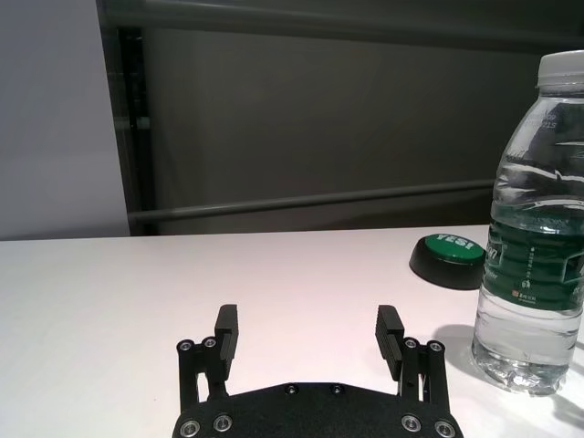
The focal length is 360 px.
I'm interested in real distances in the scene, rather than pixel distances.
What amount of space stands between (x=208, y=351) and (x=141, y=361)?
164 mm

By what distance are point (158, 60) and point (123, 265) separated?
1.681 ft

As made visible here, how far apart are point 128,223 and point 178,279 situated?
0.522 ft

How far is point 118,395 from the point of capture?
0.241 metres

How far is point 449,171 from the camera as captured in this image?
104.8 cm

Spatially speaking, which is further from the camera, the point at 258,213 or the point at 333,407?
the point at 258,213

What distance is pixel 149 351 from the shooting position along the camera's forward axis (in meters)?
0.280

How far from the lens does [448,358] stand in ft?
0.928

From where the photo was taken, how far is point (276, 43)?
782 millimetres

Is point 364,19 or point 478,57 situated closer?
point 364,19

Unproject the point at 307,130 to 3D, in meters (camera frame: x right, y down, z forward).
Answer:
(0.044, -0.214, 0.876)

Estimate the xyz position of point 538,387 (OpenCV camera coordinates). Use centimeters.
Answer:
(17.2, 11.6, 24.4)

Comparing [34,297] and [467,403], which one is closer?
[467,403]

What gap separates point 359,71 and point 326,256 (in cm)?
59.1

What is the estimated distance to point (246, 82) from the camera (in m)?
0.796

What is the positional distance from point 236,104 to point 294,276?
1.760 feet

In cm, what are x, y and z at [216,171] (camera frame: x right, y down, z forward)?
(-17.2, -11.3, 85.3)

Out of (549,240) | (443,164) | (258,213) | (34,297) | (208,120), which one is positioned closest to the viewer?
(549,240)

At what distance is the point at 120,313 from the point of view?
32.3 centimetres

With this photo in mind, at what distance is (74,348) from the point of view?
0.922ft

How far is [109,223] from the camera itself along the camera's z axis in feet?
1.574

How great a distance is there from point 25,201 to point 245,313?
0.326 metres

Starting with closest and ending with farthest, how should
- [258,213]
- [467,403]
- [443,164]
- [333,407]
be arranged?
[333,407] < [467,403] < [258,213] < [443,164]
